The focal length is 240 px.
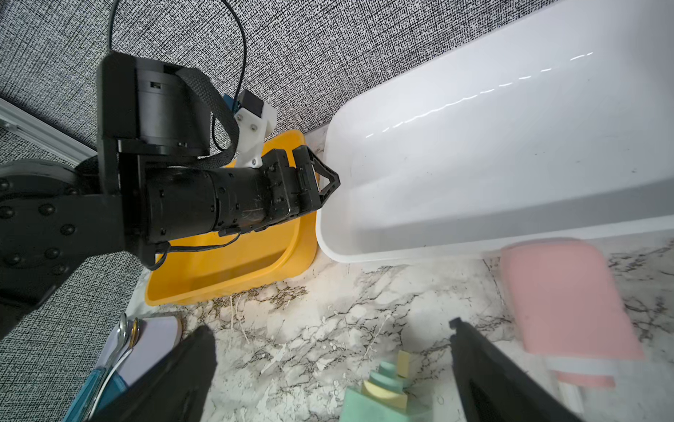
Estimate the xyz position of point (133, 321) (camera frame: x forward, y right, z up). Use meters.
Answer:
(0.532, -0.447, -0.226)

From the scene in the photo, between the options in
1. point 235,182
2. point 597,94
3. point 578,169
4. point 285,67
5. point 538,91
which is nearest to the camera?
point 235,182

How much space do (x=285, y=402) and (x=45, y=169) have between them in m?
0.308

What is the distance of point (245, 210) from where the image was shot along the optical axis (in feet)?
0.680

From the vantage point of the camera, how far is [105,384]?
48.1 centimetres

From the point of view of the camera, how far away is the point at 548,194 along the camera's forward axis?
0.253m

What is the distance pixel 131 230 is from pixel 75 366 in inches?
28.23

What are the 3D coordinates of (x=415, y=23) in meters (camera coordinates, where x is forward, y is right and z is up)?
(0.401, 0.131, 0.292)

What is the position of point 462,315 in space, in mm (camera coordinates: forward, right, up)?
(248, 124, -96)

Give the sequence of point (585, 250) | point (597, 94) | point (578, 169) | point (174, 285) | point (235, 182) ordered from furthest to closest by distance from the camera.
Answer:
point (174, 285) > point (597, 94) > point (578, 169) > point (235, 182) > point (585, 250)

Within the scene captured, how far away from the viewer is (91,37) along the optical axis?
1.398 feet

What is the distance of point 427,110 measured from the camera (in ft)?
1.212

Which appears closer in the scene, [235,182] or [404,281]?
[235,182]

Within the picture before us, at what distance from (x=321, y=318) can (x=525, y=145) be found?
1.035ft

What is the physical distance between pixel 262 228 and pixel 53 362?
70.3 centimetres

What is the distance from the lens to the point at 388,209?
0.343m

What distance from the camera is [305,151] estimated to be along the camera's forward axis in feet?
0.787

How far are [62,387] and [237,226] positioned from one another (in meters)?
0.729

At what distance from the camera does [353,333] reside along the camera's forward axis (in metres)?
0.295

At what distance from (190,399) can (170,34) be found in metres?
0.554

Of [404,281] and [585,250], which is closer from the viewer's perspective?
[585,250]

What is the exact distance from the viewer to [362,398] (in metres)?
0.190
